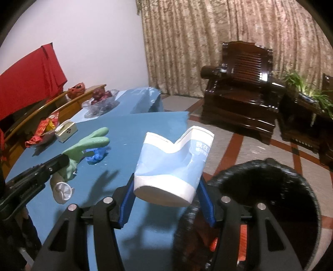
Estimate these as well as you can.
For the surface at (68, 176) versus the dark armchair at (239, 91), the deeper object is the dark armchair at (239, 91).
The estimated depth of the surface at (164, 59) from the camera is 2012 mm.
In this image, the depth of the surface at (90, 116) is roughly 694 mm.
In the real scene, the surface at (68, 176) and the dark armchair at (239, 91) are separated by 1565 mm, point to point.
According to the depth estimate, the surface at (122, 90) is 2045 mm from the camera.
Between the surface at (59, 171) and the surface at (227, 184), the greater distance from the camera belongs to the surface at (227, 184).
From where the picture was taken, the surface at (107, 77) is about 1719 mm away.
